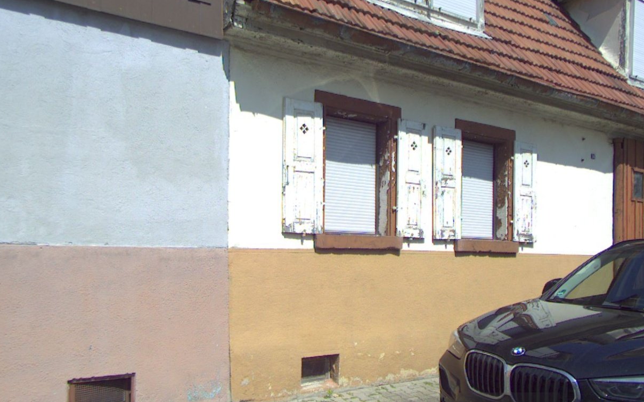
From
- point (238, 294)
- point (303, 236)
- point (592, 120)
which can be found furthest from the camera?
point (592, 120)

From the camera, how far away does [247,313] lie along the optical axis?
4606 millimetres

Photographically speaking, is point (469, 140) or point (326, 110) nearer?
point (326, 110)

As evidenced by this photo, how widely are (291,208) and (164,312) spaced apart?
1.50 m

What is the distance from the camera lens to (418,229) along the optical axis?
5879 mm

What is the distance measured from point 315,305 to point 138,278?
5.67 ft

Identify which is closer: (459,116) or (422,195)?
(422,195)

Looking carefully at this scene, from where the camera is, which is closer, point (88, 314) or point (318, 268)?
point (88, 314)

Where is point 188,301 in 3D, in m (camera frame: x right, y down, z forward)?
(-1.13, 0.81, 4.32)

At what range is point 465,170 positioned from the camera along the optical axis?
6737 millimetres

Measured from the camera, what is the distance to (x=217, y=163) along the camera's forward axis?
4.57 meters

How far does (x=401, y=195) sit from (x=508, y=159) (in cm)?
190

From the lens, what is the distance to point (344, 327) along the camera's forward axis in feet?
16.9

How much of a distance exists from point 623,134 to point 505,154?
2.90 meters

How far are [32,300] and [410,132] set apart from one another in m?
4.05

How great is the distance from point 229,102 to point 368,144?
1.80 m

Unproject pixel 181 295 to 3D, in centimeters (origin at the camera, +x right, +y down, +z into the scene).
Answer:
(-118, 77, 430)

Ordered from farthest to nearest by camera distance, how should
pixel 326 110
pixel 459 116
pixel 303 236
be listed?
pixel 459 116 > pixel 326 110 > pixel 303 236

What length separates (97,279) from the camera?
3.92 m

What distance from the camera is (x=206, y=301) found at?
4.43m

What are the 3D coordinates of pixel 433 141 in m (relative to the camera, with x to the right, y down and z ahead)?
(1.24, -0.63, 6.04)

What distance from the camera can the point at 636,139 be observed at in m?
8.51

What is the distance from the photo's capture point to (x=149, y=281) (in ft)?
13.6
